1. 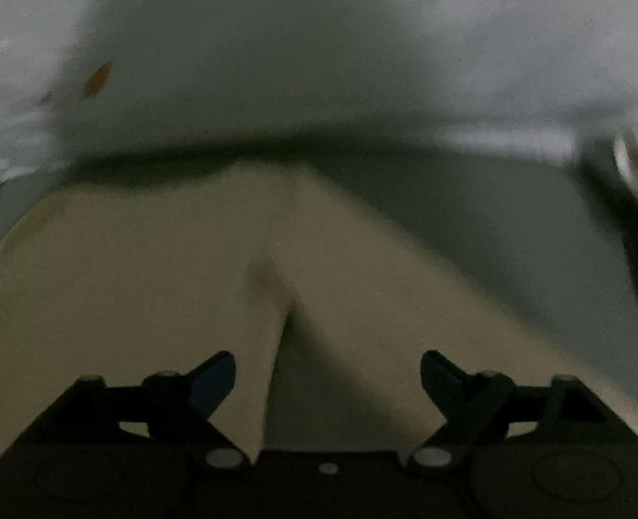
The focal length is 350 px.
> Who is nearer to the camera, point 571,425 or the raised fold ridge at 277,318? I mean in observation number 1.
point 571,425
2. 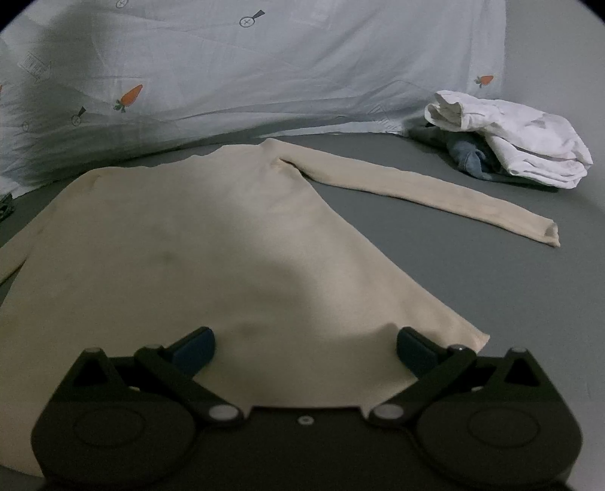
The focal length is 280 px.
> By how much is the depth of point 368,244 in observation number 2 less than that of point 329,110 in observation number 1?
13.2 centimetres
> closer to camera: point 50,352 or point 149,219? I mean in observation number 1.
point 50,352
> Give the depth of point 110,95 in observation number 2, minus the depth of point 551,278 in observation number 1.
12.2 centimetres
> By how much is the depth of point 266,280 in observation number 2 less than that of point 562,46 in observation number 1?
5.7 centimetres
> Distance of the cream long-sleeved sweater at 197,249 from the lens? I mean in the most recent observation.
23.5 centimetres
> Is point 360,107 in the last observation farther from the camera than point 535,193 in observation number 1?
yes
